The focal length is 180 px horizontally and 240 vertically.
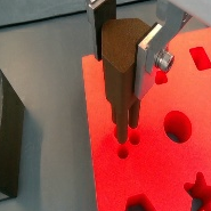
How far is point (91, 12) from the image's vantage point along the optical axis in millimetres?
133

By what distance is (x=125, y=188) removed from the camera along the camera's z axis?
19.9cm

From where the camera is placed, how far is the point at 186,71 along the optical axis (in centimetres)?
25.8

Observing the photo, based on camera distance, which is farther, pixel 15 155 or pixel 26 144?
pixel 26 144

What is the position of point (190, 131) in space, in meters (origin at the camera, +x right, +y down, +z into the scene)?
(0.110, 0.025, 0.223)

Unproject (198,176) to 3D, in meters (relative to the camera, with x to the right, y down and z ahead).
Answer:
(0.110, 0.062, 0.203)

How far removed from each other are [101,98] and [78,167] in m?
0.085

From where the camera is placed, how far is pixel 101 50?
6.16 inches

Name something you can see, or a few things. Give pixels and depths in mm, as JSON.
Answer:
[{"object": "prongs", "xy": [125, 127], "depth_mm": 181}]

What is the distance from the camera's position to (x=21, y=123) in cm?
29.8

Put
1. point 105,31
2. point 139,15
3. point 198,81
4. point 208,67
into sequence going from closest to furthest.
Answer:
point 105,31, point 198,81, point 208,67, point 139,15

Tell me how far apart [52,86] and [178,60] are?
220mm

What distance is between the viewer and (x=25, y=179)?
266 millimetres

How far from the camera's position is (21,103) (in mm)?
307

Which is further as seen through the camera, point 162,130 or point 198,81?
point 198,81

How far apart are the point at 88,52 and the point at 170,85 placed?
177 millimetres

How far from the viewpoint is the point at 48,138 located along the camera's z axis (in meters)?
0.290
